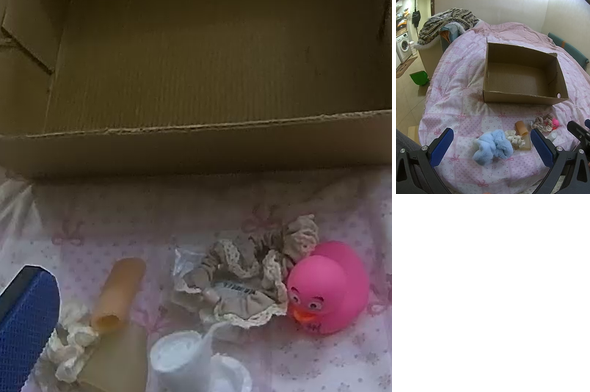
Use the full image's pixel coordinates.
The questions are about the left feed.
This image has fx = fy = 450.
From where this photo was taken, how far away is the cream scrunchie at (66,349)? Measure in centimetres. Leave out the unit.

23.5

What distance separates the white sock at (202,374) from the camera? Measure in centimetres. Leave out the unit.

17.0

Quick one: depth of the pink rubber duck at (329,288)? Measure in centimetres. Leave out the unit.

19.9

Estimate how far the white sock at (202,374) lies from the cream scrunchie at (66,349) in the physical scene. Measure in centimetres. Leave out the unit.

10.0

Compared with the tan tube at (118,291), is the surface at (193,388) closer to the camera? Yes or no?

Yes

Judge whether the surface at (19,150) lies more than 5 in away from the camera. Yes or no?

Yes

